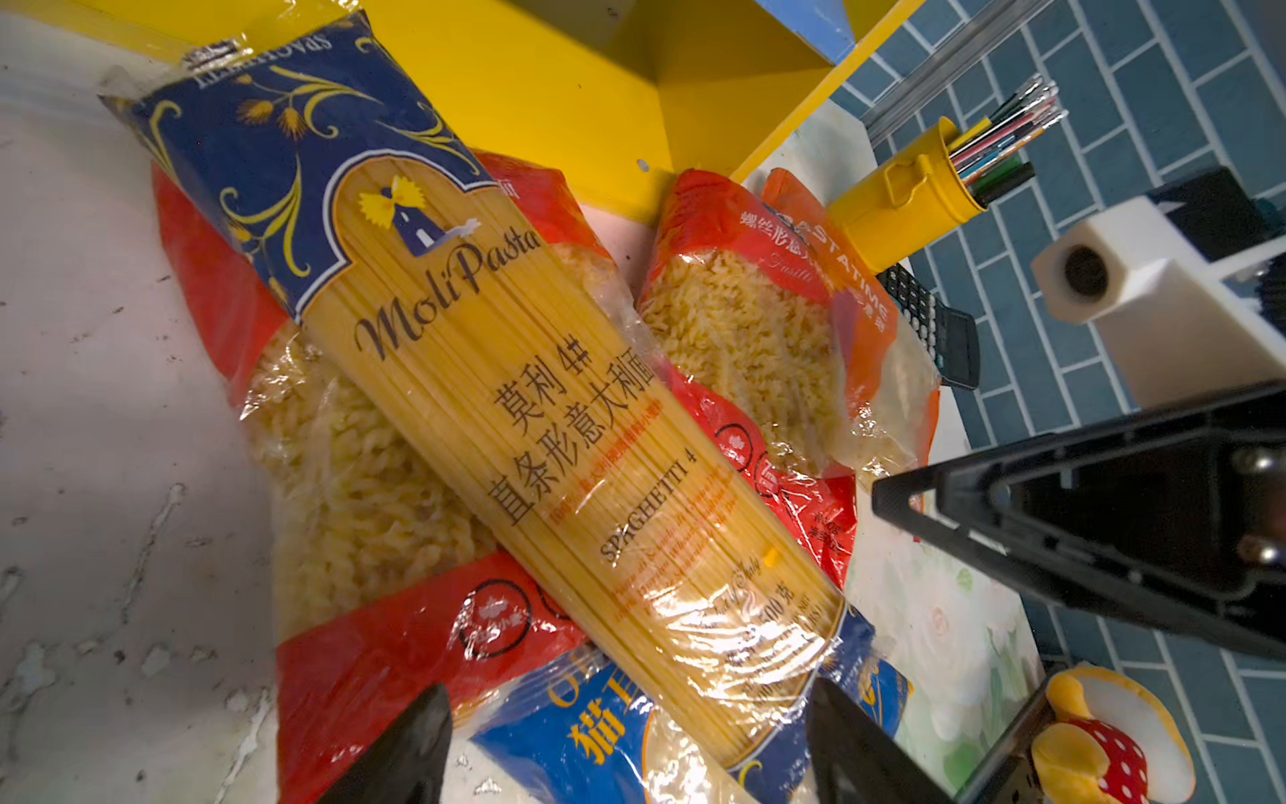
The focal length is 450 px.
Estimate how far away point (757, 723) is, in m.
0.146
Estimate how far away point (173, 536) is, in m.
0.149
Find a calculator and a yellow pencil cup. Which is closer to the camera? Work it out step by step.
Calculator: at (944, 327), depth ≈ 53.9 cm
Yellow pencil cup: at (908, 202), depth ≈ 41.9 cm
Compare the depths: 41.9 < 53.9
Closer to the camera: yellow pencil cup
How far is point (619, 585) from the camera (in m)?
0.137
